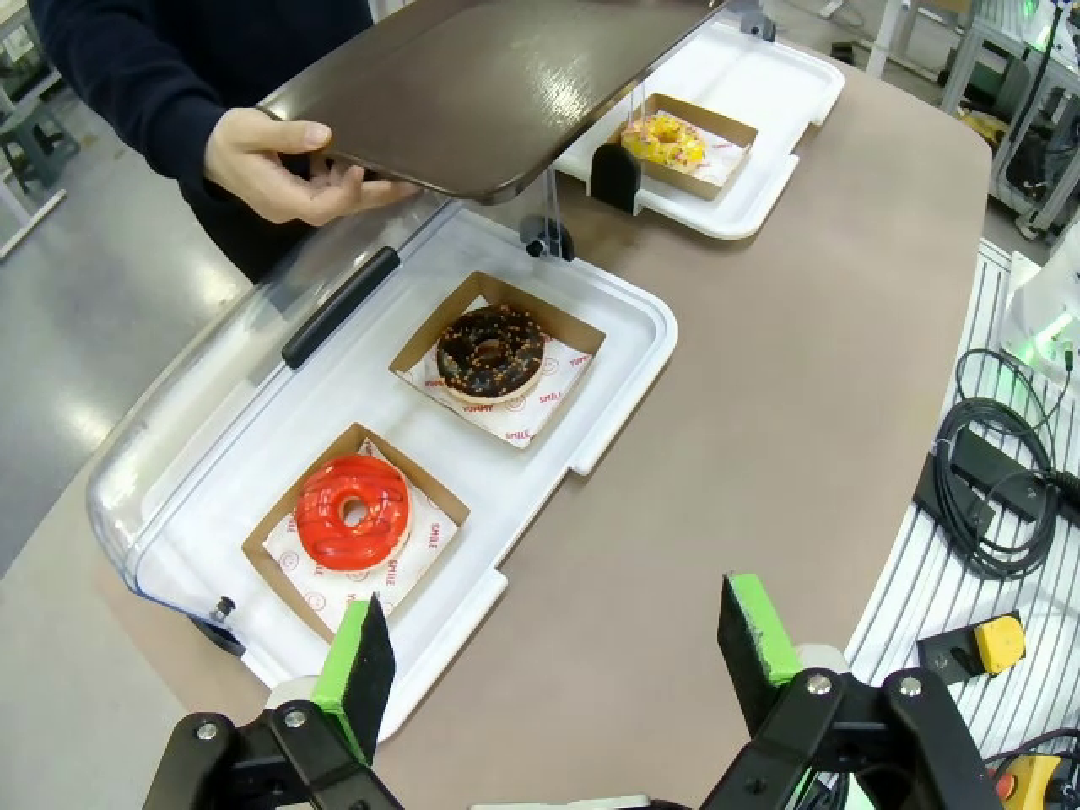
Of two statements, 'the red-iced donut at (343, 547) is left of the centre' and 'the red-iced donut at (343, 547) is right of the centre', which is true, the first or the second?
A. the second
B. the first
B
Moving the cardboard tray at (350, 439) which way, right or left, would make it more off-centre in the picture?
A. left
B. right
A
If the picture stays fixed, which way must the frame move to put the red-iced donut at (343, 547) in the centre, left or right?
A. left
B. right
A
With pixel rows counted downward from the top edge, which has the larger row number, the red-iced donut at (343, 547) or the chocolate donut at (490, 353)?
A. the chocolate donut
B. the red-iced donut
B
